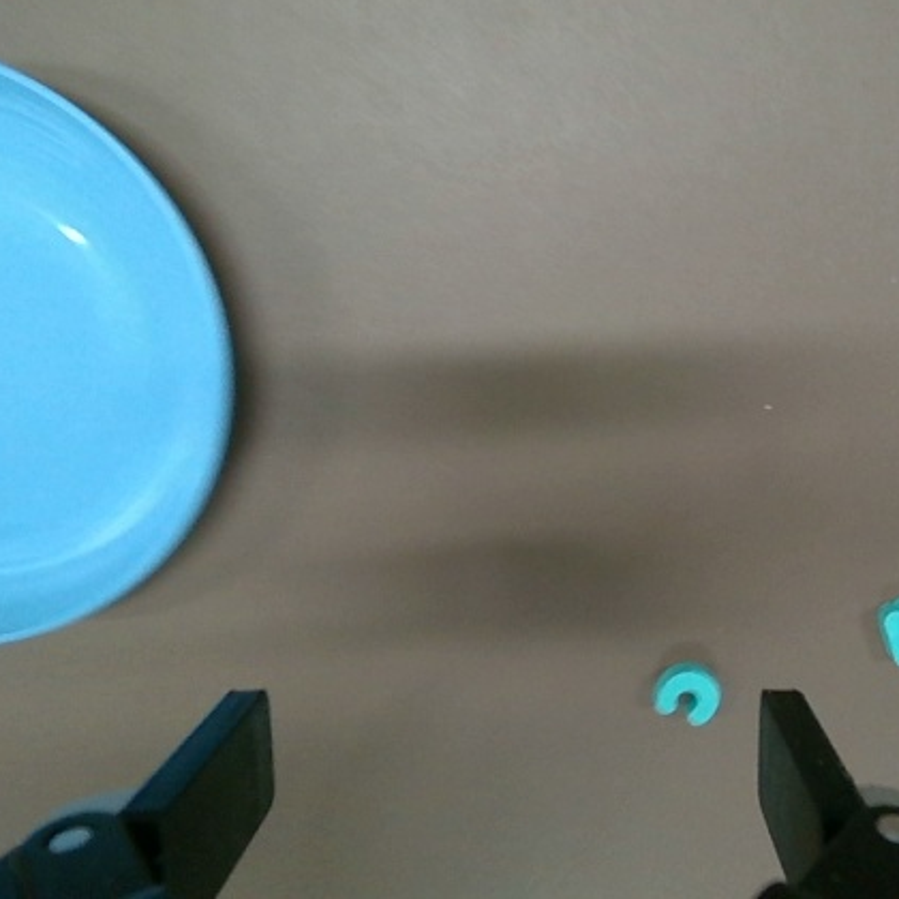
Q1. Would lining up on the blue plate seen at (56, 375) mean heading right?
A1. no

Q2. Tell me the distance from the viewpoint to the blue plate seen at (56, 375). Answer in centimeters.
A2. 28.7 centimeters

